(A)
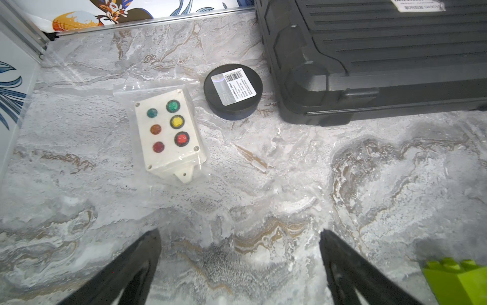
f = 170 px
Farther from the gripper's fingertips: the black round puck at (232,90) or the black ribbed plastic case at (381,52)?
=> The black ribbed plastic case.
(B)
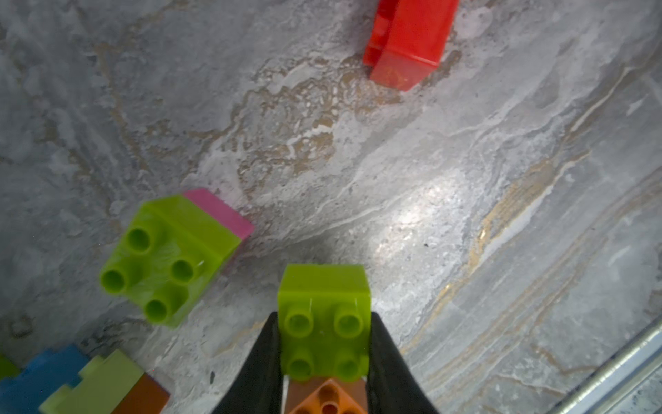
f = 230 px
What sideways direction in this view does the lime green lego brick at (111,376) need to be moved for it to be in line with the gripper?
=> Right.
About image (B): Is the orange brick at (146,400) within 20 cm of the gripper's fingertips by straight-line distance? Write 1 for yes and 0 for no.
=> 1
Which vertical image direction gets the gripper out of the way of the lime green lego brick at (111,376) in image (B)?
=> Up.
